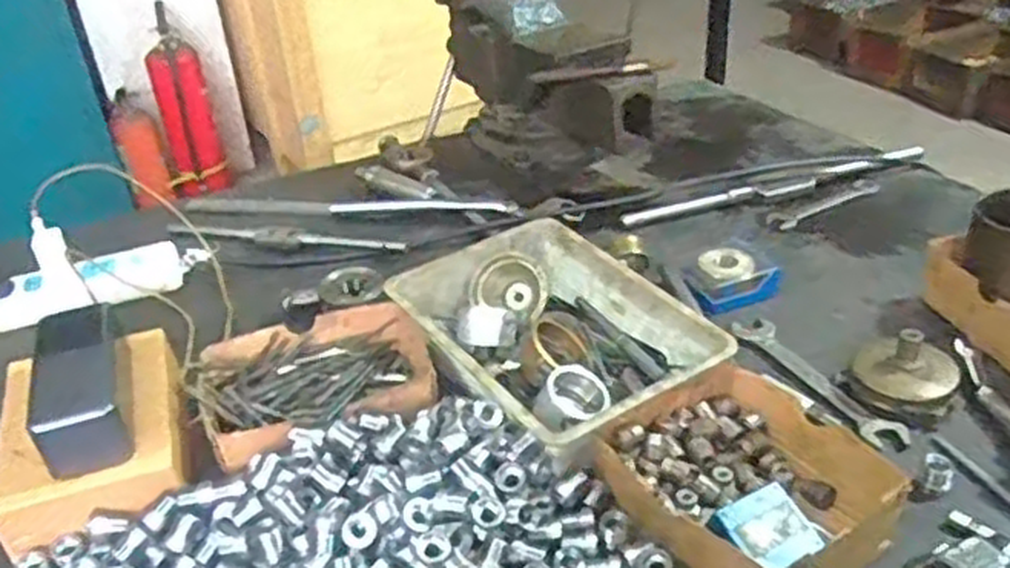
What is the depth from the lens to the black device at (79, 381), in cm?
61.2
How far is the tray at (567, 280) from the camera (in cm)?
70.0
